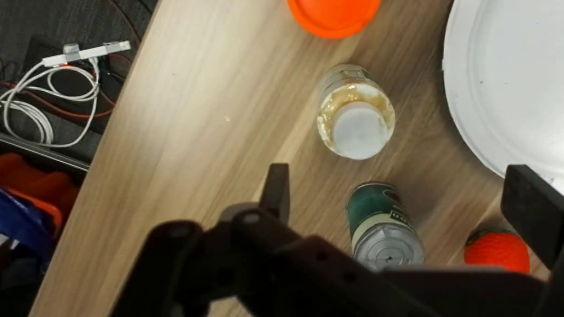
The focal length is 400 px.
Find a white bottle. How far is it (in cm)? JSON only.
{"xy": [355, 112], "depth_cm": 19.0}
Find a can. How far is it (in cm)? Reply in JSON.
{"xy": [387, 245], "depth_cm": 24.6}
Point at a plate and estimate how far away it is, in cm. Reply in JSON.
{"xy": [557, 63], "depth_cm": 27.8}
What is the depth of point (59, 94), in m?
1.41
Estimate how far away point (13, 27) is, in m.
1.35
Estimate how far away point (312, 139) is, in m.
0.29
